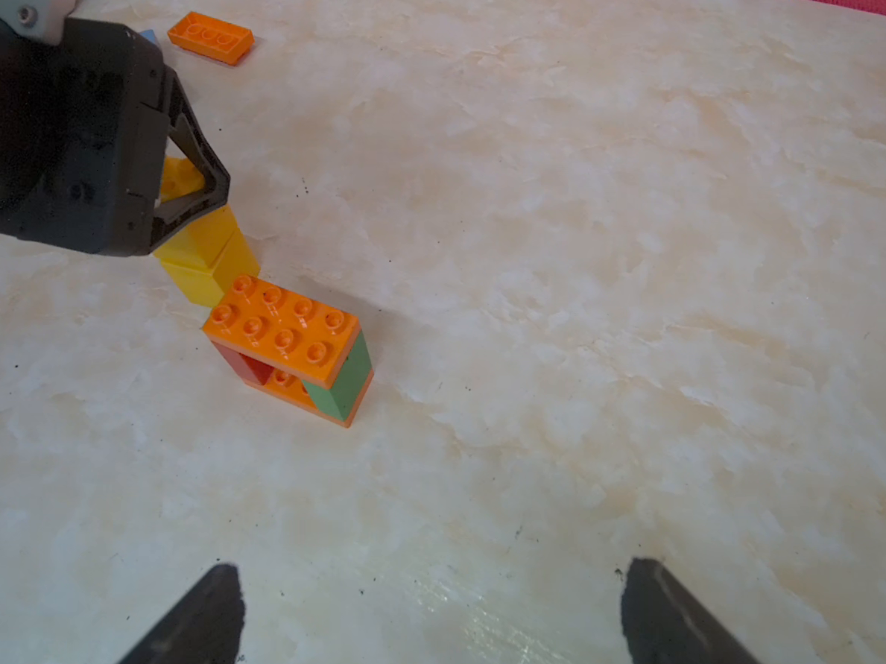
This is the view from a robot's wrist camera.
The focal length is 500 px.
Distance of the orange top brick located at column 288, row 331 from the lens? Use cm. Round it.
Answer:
The z-distance from the camera to the orange top brick located at column 288, row 331 is 22 centimetres.
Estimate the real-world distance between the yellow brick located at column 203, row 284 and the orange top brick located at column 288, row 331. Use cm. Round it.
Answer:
The vector from the yellow brick located at column 203, row 284 to the orange top brick located at column 288, row 331 has a length of 6 centimetres.
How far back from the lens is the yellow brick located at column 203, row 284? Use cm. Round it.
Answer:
The yellow brick located at column 203, row 284 sits 25 centimetres from the camera.
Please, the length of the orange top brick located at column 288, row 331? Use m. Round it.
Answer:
The overall length of the orange top brick located at column 288, row 331 works out to 0.06 metres.
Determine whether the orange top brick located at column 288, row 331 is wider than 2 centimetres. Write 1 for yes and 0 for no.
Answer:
1
